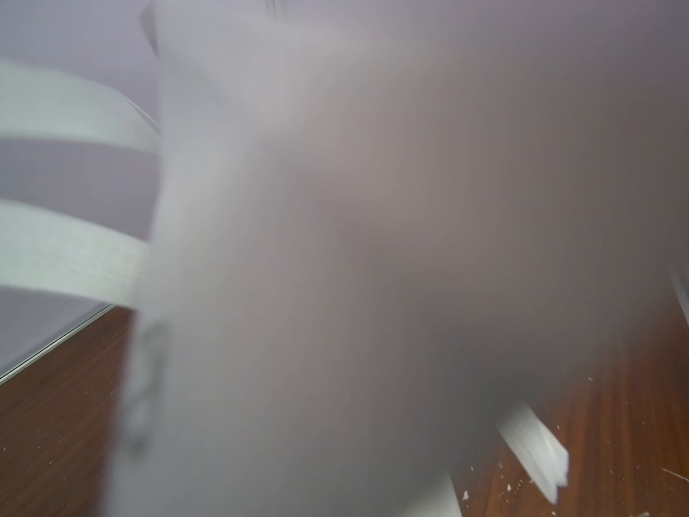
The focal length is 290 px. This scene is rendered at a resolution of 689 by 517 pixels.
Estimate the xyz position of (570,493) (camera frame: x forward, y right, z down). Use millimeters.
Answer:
(238, 186, 181)

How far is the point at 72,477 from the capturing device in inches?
9.63

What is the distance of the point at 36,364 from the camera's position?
0.34m

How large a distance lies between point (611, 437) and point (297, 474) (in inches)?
11.46

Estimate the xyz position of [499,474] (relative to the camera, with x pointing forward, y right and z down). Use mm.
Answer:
(250, 135, 176)

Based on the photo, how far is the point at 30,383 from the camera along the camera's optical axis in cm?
32.0

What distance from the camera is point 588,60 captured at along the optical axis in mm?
491

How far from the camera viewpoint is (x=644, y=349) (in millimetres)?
346

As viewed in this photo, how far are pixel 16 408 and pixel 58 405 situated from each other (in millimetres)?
52

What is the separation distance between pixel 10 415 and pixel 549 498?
54.8cm

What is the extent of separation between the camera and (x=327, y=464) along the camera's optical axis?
76 millimetres

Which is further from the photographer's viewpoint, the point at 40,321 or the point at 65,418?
the point at 40,321

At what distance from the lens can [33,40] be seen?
0.32 meters

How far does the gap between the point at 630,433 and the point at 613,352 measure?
95 mm

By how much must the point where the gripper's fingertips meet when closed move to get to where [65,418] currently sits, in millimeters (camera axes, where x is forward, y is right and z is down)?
(196, -302, 107)

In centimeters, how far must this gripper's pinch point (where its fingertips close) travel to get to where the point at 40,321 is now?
50.7

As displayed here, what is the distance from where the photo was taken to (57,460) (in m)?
0.26

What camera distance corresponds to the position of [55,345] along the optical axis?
364 mm

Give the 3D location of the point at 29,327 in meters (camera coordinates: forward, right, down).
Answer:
(0.364, -0.433, 0.087)

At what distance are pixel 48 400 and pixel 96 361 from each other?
0.06 metres

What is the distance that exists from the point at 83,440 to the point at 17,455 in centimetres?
6.5
